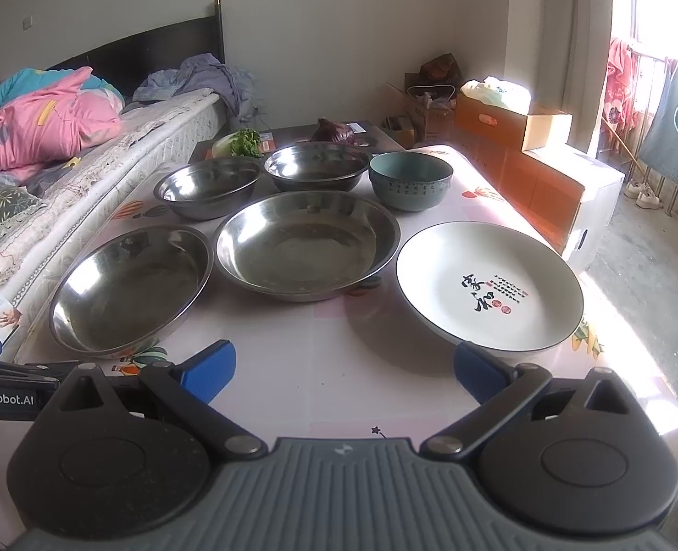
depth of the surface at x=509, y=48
approximately 114.8cm
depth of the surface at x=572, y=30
approximately 93.3cm
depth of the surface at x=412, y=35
approximately 158.1cm
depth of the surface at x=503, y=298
approximately 31.0cm
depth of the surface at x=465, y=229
approximately 36.1cm
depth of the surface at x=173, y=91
approximately 123.4cm
